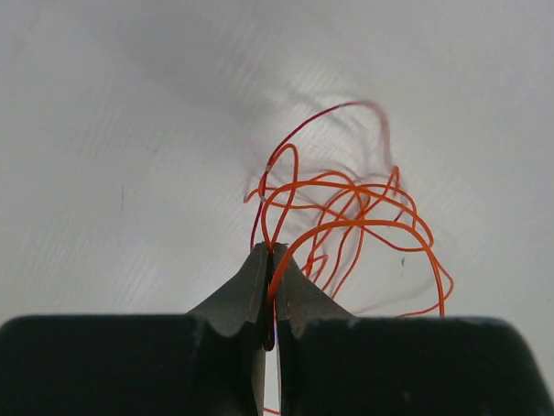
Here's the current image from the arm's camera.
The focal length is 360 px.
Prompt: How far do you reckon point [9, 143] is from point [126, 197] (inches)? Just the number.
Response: 2.5

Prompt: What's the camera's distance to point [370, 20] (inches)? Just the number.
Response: 6.7

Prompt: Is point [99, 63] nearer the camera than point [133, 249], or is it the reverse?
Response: point [99, 63]

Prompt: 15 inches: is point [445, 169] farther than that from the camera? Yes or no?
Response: No

